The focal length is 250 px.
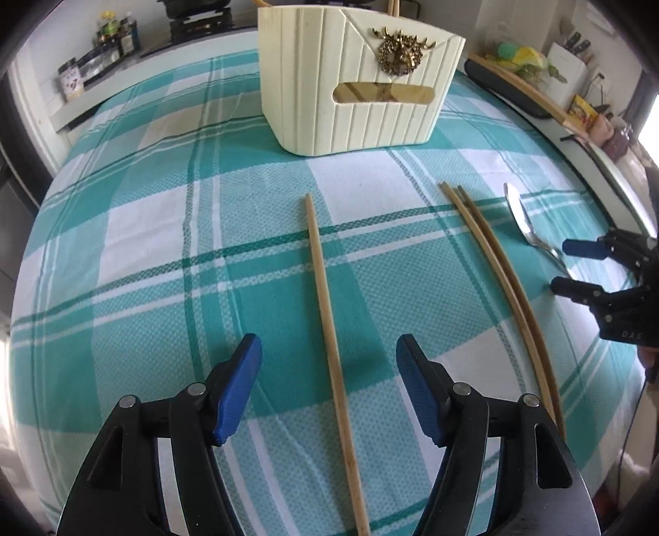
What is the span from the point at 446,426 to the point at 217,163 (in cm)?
22.7

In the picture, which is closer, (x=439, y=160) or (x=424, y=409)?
(x=424, y=409)

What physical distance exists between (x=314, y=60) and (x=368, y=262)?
5.39 inches

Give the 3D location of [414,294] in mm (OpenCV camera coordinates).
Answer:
(52, 12, 144)

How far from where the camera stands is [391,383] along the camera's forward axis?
0.119m

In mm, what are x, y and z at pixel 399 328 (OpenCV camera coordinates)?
(40, 30, 134)

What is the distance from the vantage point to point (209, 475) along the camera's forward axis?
4.1cm

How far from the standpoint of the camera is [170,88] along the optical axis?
11.35 inches

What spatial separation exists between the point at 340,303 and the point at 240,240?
0.073 m

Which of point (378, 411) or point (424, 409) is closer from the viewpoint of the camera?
point (424, 409)

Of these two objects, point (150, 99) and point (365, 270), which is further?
point (150, 99)

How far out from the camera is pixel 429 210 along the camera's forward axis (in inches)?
6.99

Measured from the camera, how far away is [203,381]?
0.363ft

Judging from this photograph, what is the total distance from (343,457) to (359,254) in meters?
0.115

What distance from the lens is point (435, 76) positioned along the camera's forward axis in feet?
0.491

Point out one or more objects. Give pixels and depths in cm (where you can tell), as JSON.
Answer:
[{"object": "teal-and-white checked cloth", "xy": [165, 230], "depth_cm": 15.1}, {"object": "brass stag ornament", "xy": [401, 51]}, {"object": "single bamboo chopstick", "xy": [330, 338], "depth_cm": 12.8}, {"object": "cream ribbed utensil holder", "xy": [354, 82], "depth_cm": 14.3}]

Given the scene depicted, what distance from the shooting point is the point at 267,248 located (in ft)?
0.494

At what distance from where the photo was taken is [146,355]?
11.2 centimetres
